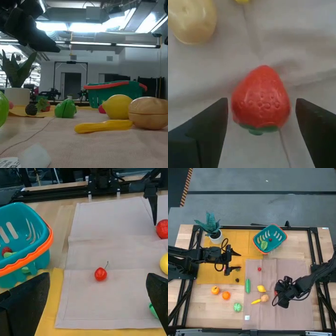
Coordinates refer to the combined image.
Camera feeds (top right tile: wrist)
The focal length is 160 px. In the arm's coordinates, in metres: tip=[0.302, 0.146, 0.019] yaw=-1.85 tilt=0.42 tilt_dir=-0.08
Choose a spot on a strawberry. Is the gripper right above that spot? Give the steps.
Strawberry: pixel (261, 101)
Going straight down, the gripper lands at: (265, 106)
Gap right in the picture ≈ -0.002 m
Gap up in the picture ≈ 0.004 m
Picture right, in the arm's axes = (cos(yaw), sin(yaw)) = (cos(-1.85), sin(-1.85)) = (-0.276, -0.961)
Picture up, in the arm's axes = (-sin(yaw), cos(yaw)) = (0.961, -0.276)
Move = gap right · picture right + gap up · picture up = -0.002 · (-0.276, -0.961) + 0.004 · (0.961, -0.276) = (0.004, 0.001) m
Target = tip + move = (0.302, 0.146) + (0.004, 0.001) = (0.306, 0.147) m
Distance to move = √(0.004² + 0.001²) = 0.004 m
Lined up (within 0.02 m)? 0.004 < 0.02, so yes
